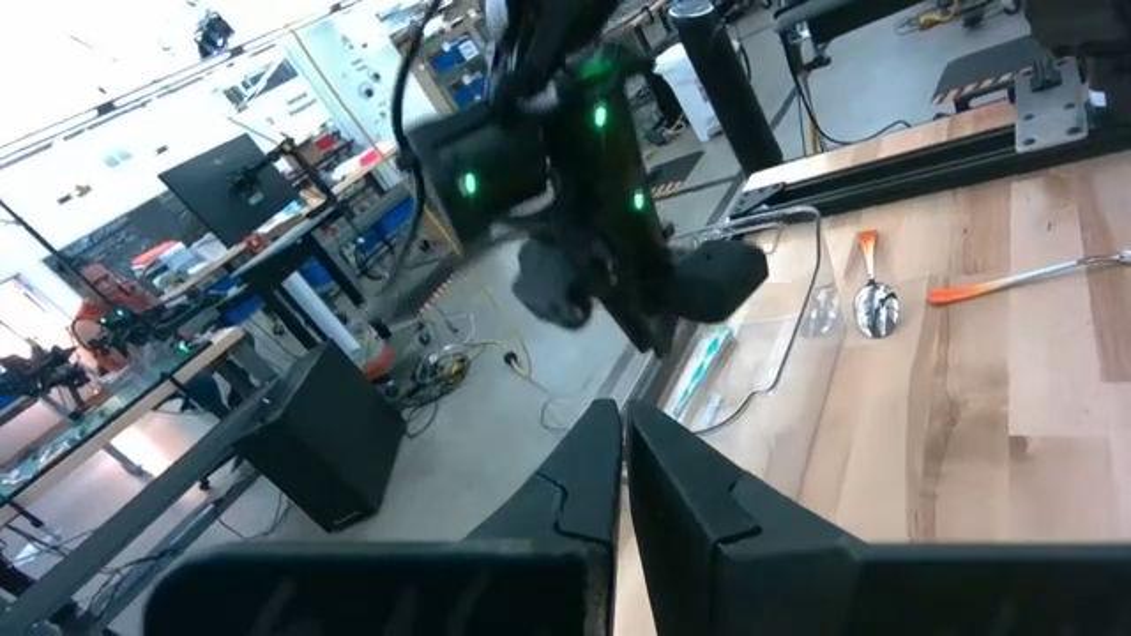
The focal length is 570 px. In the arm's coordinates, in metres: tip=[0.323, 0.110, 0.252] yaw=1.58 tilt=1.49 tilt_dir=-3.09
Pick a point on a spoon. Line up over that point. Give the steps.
Spoon: at (877, 301)
Going straight down, the gripper lands: below the image
Offset right in the image ≈ 0.160 m
Offset up in the image ≈ 0.353 m
Image right, in the arm's axes = (cos(yaw), sin(yaw)) = (cos(1.58), sin(1.58)) = (-0.009, 1.000)
Image up, in the arm's axes = (-sin(yaw), cos(yaw)) = (-1.000, -0.009)
Move = offset right * image right + offset up * image up = 0.160 * (-0.009, 1.000) + 0.353 * (-1.000, -0.009) = (-0.354, 0.157) m
New position = tip + move = (0.323, 0.110) + (-0.354, 0.157) = (-0.031, 0.267) m
Length of the move = sqrt((-0.354)^2 + 0.157^2) = 0.387 m
Lined up already (within 0.02 m)? 0.387 >= 0.02, so no
